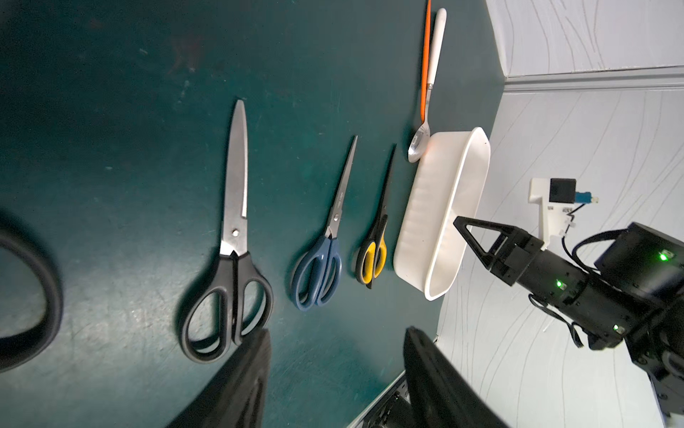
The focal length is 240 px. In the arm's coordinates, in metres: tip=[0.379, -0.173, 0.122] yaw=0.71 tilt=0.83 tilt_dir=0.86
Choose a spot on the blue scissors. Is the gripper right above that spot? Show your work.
Blue scissors: pixel (317, 291)
Spot straight below the gripper: (223, 248)
Gap right in the image ≈ 0.074 m
Gap up in the image ≈ -0.073 m
Image right, in the arm's axes = (cos(yaw), sin(yaw)) = (cos(0.71), sin(0.71)) = (0.758, 0.652)
Image up, in the arm's axes = (-sin(yaw), cos(yaw)) = (-0.652, 0.758)
Move = gap right × image right + gap up × image up = 0.074 × (0.758, 0.652) + (-0.073) × (-0.652, 0.758) = (0.104, -0.007) m
Goal = tip + move = (0.379, -0.173) + (0.104, -0.007) = (0.483, -0.180) m
Distance to move = √(0.104² + (-0.007)²) = 0.104 m
Lined up (within 0.02 m)? 0.104 ≥ 0.02, so no
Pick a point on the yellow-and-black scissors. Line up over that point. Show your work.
Yellow-and-black scissors: pixel (371, 259)
Spot straight below the gripper: (223, 248)
Gap right in the image ≈ 0.168 m
Gap up in the image ≈ -0.082 m
Image right, in the arm's axes = (cos(yaw), sin(yaw)) = (cos(0.71), sin(0.71)) = (0.758, 0.652)
Image up, in the arm's axes = (-sin(yaw), cos(yaw)) = (-0.652, 0.758)
Move = gap right × image right + gap up × image up = 0.168 × (0.758, 0.652) + (-0.082) × (-0.652, 0.758) = (0.181, 0.047) m
Goal = tip + move = (0.379, -0.173) + (0.181, 0.047) = (0.560, -0.126) m
Distance to move = √(0.181² + 0.047²) = 0.187 m
Lined up to begin with (within 0.02 m)? 0.187 ≥ 0.02, so no
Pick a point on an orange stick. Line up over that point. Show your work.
Orange stick: pixel (426, 43)
Spot straight below the gripper: (223, 248)
Gap right in the image ≈ 0.264 m
Gap up in the image ≈ 0.152 m
Image right, in the arm's axes = (cos(yaw), sin(yaw)) = (cos(0.71), sin(0.71)) = (0.758, 0.652)
Image up, in the arm's axes = (-sin(yaw), cos(yaw)) = (-0.652, 0.758)
Move = gap right × image right + gap up × image up = 0.264 × (0.758, 0.652) + 0.152 × (-0.652, 0.758) = (0.101, 0.287) m
Goal = tip + move = (0.379, -0.173) + (0.101, 0.287) = (0.480, 0.114) m
Distance to move = √(0.101² + 0.287²) = 0.304 m
Lined up to begin with (within 0.02 m)? 0.304 ≥ 0.02, so no
